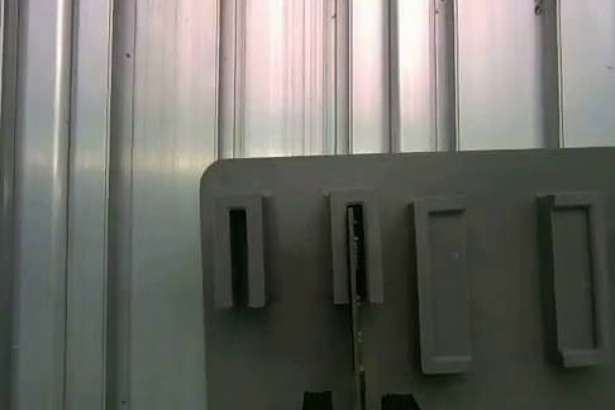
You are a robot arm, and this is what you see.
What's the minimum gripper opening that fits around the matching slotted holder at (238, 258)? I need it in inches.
0.6 in

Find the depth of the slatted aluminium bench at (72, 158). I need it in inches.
7.2 in

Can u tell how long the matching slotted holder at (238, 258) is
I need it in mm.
34 mm

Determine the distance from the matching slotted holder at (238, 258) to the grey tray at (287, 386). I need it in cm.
5.0 cm

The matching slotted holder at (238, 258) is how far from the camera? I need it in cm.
15.9 cm

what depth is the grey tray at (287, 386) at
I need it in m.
0.174 m

